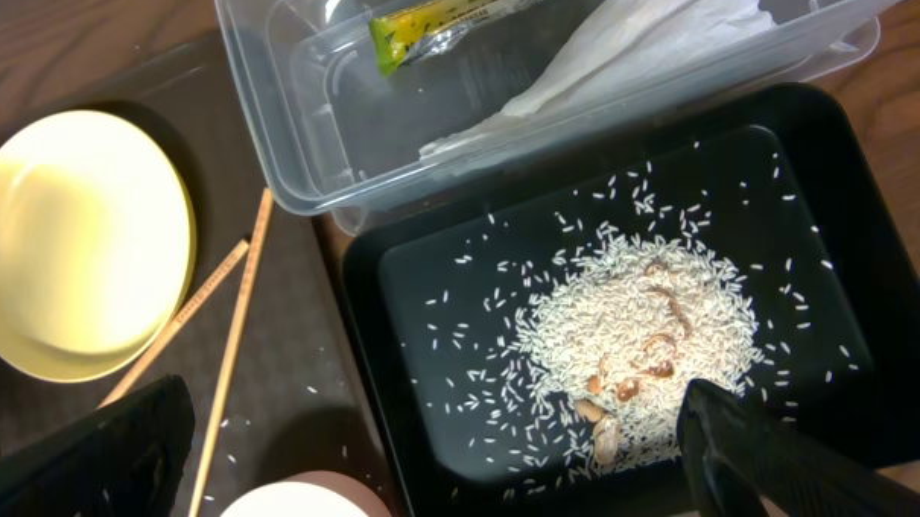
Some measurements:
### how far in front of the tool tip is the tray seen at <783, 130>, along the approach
8.0 in

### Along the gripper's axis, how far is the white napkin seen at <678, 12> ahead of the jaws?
9.2 in

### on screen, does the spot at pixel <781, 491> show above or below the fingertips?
below

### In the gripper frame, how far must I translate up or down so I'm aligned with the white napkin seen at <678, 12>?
up: 2.9 in

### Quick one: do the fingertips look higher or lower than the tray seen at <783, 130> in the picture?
lower

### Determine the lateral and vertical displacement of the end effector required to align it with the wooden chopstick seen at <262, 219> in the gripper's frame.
left: 4.5 in, down: 2.1 in

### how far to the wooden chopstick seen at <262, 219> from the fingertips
10.5 in

